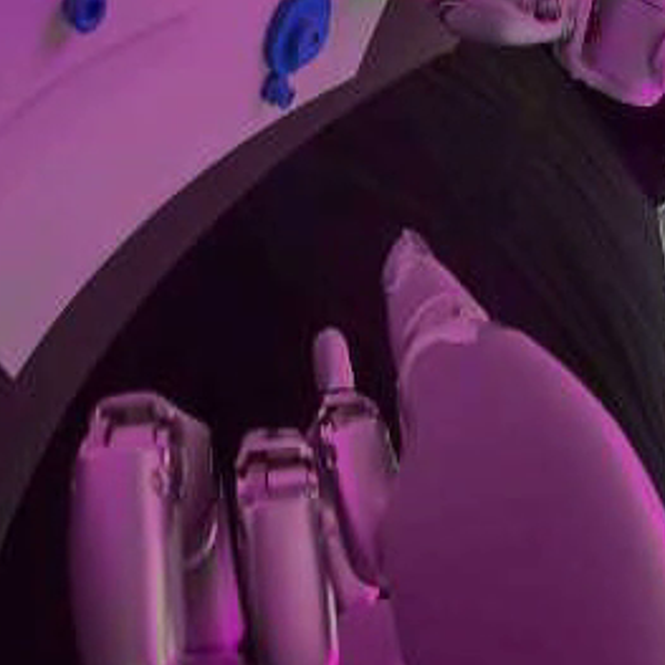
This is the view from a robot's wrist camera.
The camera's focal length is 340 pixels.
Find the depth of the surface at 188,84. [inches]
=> Looks like 7.3 inches.
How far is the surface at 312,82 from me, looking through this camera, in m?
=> It's 0.311 meters away.
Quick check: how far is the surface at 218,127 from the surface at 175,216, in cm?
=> Just about 7.2 centimeters.
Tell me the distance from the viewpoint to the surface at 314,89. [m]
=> Looks like 0.326 meters.
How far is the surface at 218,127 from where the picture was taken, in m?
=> Its depth is about 0.239 meters.
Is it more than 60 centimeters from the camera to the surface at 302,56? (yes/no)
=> no
